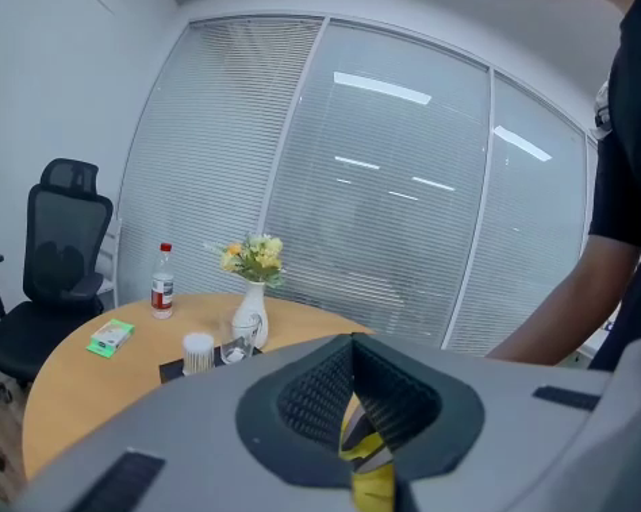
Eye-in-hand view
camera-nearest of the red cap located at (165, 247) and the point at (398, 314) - The red cap located at (165, 247).
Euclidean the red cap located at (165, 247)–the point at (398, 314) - 102.8 cm.
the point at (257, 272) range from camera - 52.7 cm.
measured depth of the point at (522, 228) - 86.0 cm.
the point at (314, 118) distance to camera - 90.7 cm.
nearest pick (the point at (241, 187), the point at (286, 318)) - The point at (286, 318).
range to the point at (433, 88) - 79.8 cm.
